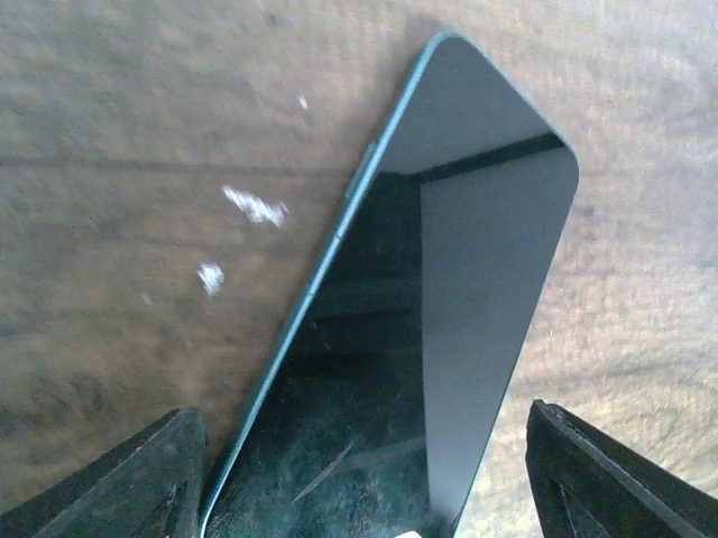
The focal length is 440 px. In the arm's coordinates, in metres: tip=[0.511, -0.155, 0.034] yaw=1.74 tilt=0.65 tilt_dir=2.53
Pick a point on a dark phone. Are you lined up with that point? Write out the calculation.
Dark phone: at (438, 315)
Spot straight below the gripper: (334, 412)
Error right in the image ≈ 0.031 m
Error up in the image ≈ 0.023 m
Image right, in the arm's axes = (cos(yaw), sin(yaw)) = (cos(1.74), sin(1.74)) = (-0.168, 0.986)
Image up, in the arm's axes = (-sin(yaw), cos(yaw)) = (-0.986, -0.168)
Move = error right × image right + error up × image up = 0.031 × (-0.168, 0.986) + 0.023 × (-0.986, -0.168) = (-0.028, 0.027) m
New position = tip + move = (0.511, -0.155) + (-0.028, 0.027) = (0.483, -0.128) m
Length of the move = √((-0.028)² + 0.027²) = 0.039 m
Lined up (within 0.02 m)? 0.039 ≥ 0.02, so no
